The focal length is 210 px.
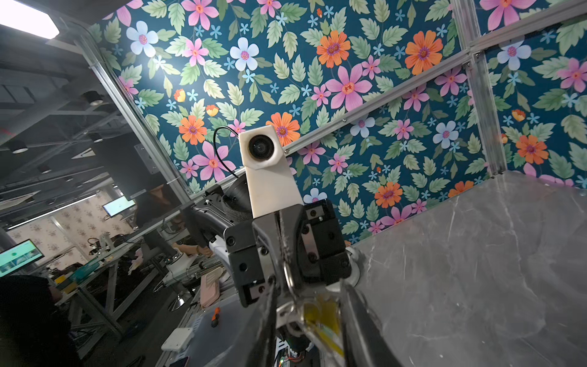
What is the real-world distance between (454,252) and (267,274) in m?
0.55

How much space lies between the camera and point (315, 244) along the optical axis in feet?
0.64

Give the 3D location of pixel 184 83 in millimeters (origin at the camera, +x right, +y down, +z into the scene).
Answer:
(-385, -275, 642)

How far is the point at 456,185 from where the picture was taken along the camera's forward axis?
29.94 inches

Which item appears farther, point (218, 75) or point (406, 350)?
point (218, 75)

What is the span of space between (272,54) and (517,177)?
835mm

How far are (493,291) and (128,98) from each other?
1051 mm

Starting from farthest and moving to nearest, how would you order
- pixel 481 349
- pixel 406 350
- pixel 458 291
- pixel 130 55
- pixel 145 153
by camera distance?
pixel 145 153, pixel 130 55, pixel 458 291, pixel 406 350, pixel 481 349

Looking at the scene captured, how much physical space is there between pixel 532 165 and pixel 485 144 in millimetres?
136

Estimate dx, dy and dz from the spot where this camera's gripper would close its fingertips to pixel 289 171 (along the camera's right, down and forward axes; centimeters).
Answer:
(-1.6, -5.5, 10.2)

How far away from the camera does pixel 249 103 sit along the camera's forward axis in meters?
0.66

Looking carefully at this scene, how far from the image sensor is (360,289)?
1.844 ft

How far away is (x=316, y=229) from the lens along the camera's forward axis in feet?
0.65

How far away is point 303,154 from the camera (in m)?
0.72

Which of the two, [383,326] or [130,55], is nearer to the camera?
[383,326]

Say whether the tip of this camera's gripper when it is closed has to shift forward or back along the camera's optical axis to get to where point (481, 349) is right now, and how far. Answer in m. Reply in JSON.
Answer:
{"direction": "forward", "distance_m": 0.253}

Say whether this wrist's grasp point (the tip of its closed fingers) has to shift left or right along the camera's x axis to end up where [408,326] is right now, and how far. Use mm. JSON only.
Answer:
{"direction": "right", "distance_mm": 210}

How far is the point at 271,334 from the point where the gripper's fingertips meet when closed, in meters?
0.03

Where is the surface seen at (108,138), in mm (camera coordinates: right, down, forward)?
(-689, -125, 710)

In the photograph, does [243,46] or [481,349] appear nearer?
[481,349]

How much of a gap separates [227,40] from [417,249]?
79.8 cm

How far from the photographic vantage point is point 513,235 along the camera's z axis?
48.8 cm

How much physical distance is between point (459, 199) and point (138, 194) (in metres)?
1.12

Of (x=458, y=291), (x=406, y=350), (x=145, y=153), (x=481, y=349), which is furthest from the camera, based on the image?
(x=145, y=153)

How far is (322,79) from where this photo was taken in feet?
2.15

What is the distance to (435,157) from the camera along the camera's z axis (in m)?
0.73

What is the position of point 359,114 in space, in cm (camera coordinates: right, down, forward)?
(16.7, -18.7, 66.4)
